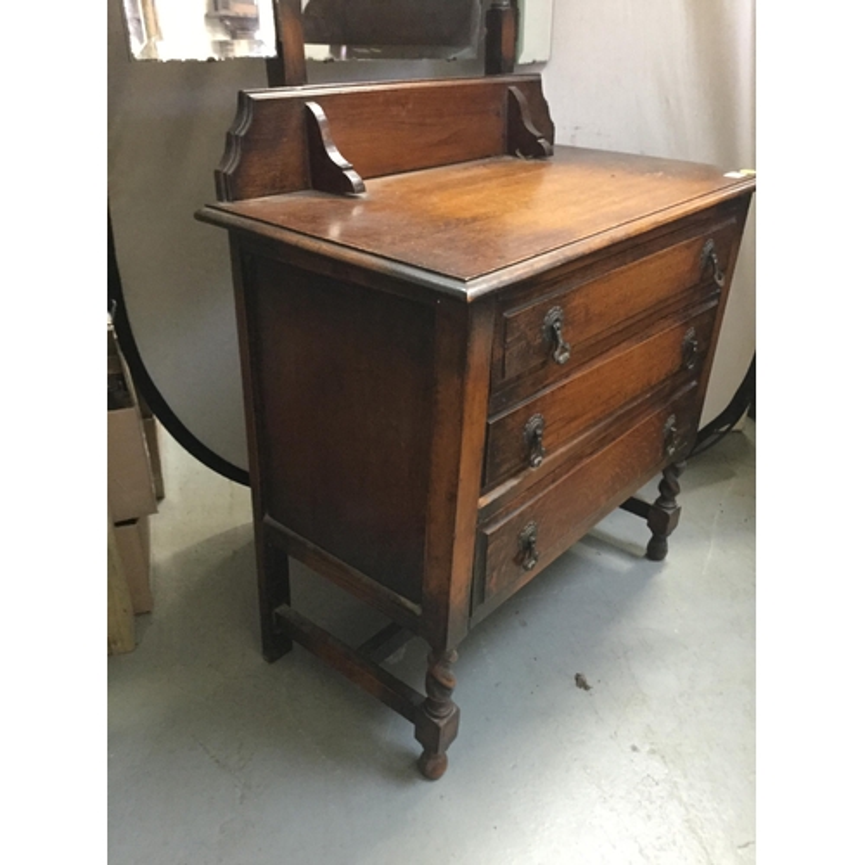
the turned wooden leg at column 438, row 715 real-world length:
19cm
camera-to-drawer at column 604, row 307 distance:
177cm
